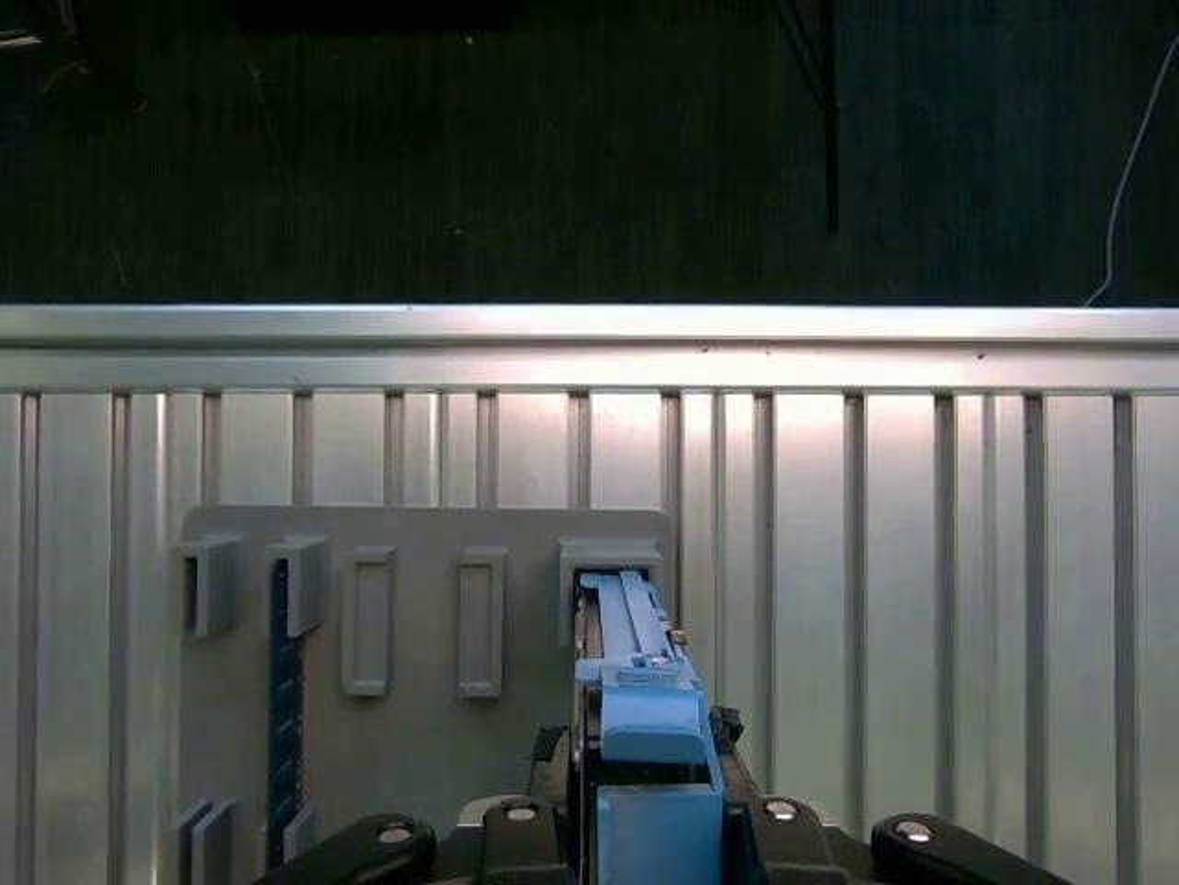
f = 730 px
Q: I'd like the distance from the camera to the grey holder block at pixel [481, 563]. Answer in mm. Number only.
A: 294
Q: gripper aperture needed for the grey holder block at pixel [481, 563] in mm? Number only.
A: 18
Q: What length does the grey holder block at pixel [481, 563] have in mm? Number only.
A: 60
